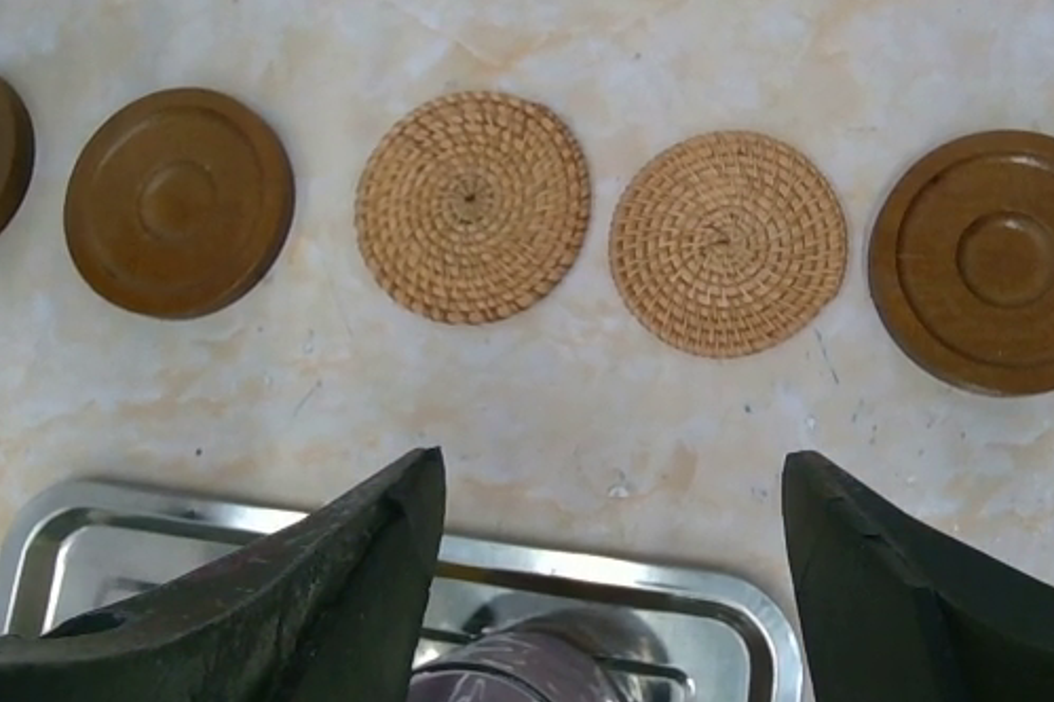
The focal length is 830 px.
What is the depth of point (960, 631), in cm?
7.4
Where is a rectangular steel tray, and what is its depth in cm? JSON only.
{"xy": [91, 542], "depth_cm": 36.6}
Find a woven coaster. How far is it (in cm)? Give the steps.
Position in the image: (476, 187)
Endpoints: (355, 208), (588, 208)
Size in the image = 588 − 355 = 233 px
Actual size ≈ 10.6 cm
Depth = focal length × actual size / size in the image = 830 × 10.6 / 233 = 37.8 cm
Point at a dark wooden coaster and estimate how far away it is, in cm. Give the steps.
Position in the image: (1010, 250)
Endpoints: (1011, 132), (1011, 394)
Size in the image = 394 − 132 = 262 px
Actual size ≈ 10.7 cm
Depth = focal length × actual size / size in the image = 830 × 10.7 / 262 = 33.9 cm
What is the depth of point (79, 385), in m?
0.380
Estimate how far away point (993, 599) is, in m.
0.081
